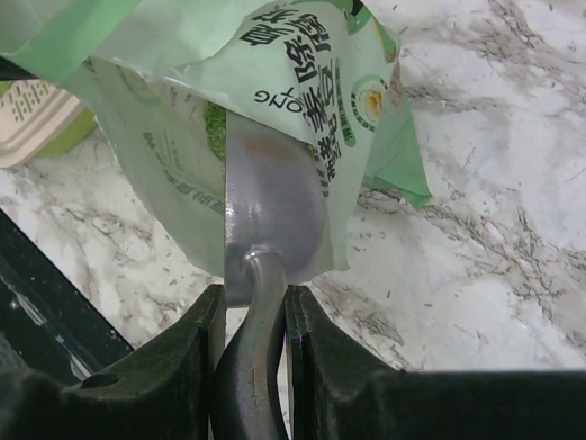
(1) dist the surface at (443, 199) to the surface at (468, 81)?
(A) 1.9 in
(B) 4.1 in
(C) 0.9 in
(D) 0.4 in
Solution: B
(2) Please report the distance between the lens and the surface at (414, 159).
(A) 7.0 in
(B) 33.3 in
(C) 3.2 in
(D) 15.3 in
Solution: D
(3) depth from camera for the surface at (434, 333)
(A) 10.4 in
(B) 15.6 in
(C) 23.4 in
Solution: B
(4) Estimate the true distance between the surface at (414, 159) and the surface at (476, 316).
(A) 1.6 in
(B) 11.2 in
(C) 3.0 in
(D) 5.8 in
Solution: D
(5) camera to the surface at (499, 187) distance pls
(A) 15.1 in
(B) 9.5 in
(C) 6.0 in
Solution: A
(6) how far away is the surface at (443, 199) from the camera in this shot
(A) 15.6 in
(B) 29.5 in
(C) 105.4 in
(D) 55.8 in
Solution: A
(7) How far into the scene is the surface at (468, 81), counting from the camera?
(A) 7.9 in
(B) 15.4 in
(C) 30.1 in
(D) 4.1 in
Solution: B
